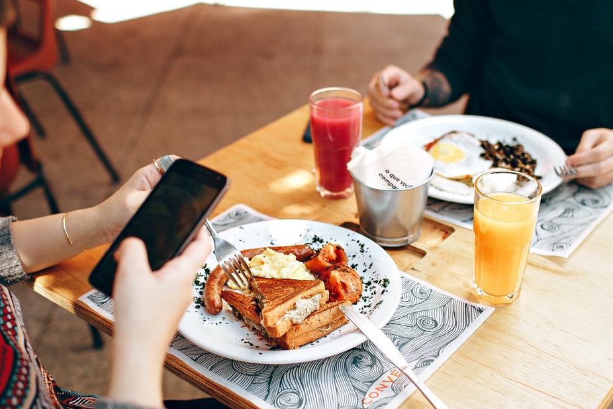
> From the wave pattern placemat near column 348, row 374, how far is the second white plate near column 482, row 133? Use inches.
Just about 20.4 inches.
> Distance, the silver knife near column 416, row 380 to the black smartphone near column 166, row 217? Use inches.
Around 10.7 inches.
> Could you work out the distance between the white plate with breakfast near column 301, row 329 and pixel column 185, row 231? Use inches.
Just about 6.1 inches.
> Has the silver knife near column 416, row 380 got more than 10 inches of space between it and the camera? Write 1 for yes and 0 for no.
1
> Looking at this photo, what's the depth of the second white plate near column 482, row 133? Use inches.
50.6 inches.
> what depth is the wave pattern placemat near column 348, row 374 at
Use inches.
The depth is 35.0 inches.
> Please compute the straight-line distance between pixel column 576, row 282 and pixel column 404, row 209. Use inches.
I get 8.0 inches.
